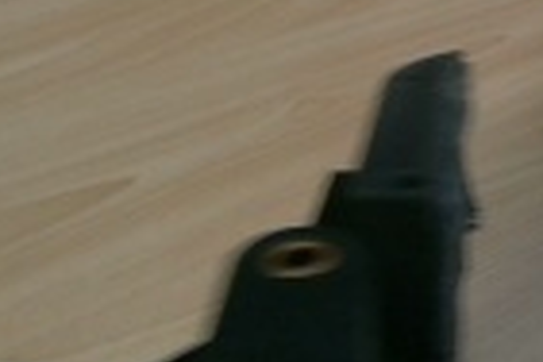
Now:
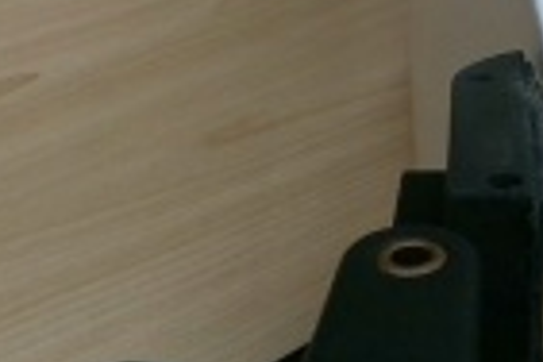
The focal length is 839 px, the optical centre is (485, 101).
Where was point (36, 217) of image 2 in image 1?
[144, 315]
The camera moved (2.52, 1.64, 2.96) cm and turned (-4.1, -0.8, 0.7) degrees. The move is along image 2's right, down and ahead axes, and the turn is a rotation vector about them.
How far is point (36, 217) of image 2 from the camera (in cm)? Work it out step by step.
Match in image 1: (144, 315)
Lens distortion: small
Corrected for the turn = (144, 315) rotated by (4.1, 0.8, -0.7) degrees = (165, 255)
Disparity in x = 165 − 36 = 129 px
Pixels from centre = 165 − 485 = -320 px
Depth = (focal length × move right − pixels from centre × move ahead) ÷ disparity = (839 × 2.52 − (-320) × 2.96) ÷ 129 = (2114.28 − (-947.2)) ÷ 129 = 3061.48 ÷ 129 = 23.7 cm
